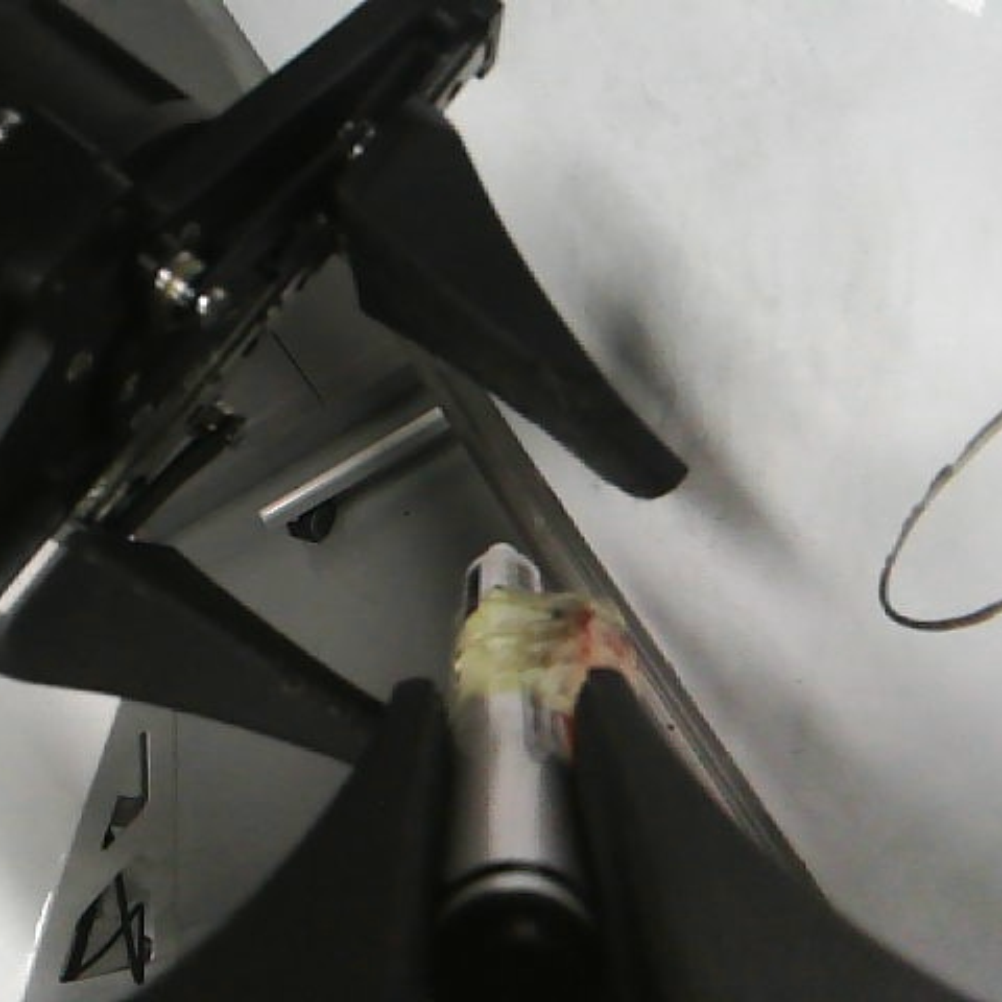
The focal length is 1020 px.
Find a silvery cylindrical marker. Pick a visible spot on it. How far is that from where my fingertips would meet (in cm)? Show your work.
Where the fingertips would meet: pixel (515, 756), depth ≈ 11.7 cm
Silvery cylindrical marker: pixel (516, 927), depth ≈ 8.3 cm
Ahead = object depth - fingertip depth = 8.3 - 11.7 = -3.4 cm
Right of the fingertips ≈ 0.0 cm
Down from the fingertips ≈ 0.4 cm
Straight-line distance = √(ahead² + right² + down²) = √((-3.4)² + 0.0² + 0.4²) = 3.4 cm
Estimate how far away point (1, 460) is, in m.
0.143
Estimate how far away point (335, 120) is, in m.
0.165
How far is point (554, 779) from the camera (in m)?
0.099
